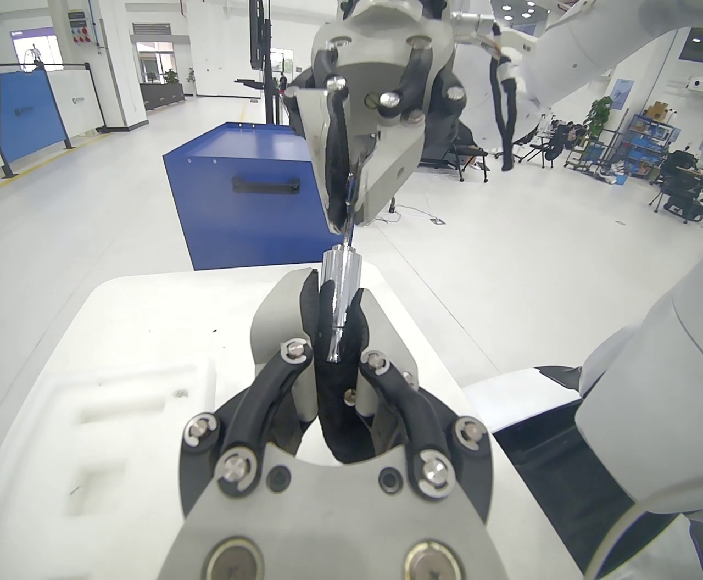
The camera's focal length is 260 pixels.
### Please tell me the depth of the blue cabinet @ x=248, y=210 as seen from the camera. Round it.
59 cm from the camera.

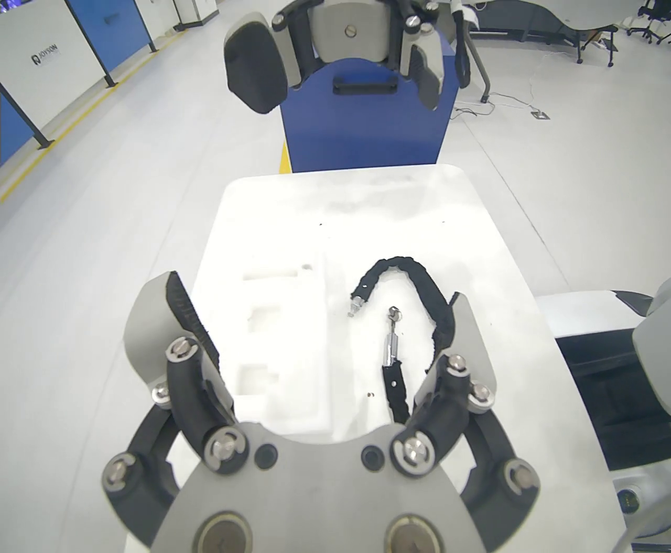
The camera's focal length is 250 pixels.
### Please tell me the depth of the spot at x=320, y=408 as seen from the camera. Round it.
30 cm from the camera.

